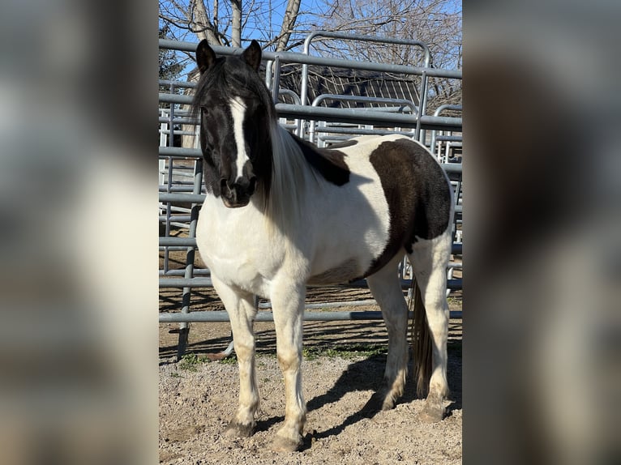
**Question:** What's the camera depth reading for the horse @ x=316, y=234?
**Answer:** 384 centimetres

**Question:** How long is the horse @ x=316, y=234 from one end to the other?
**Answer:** 195 centimetres

